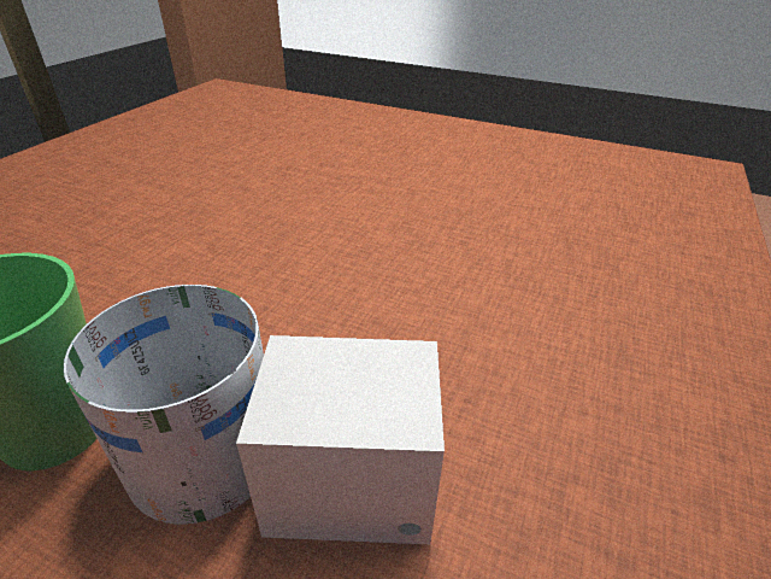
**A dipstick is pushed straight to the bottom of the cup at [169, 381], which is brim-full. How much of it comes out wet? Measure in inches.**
3 inches

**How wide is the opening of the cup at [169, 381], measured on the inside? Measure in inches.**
3 inches

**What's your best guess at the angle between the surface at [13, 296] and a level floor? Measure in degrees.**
83 degrees

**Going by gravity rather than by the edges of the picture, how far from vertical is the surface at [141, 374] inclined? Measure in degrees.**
0 degrees

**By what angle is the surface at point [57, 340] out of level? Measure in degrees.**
83 degrees

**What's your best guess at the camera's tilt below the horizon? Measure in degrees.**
38 degrees

